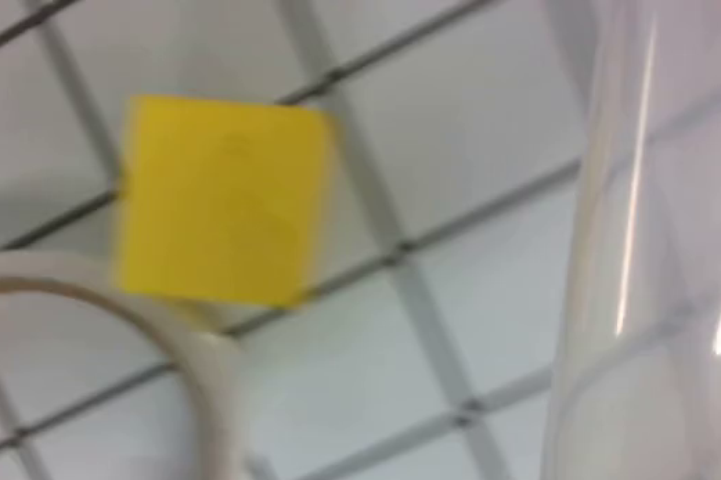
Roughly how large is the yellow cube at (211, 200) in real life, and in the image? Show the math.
True size ≈ 3.6 cm
Edge pixels: (123, 192), (321, 210)
Size in the image = √((321 − 123)² + (210 − 192)²) = 199 px
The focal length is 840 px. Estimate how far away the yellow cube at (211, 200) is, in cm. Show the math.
Depth = focal length × true size / size in the image = 840 × 3.6 / 199 = 15.2 cm
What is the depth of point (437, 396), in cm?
18.9
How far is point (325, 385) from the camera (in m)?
0.191
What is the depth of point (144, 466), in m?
0.197
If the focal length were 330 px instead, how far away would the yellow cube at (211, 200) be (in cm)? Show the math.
Depth = focal length × true size / size in the image = 330 × 3.6 / 199 = 6.0 cm
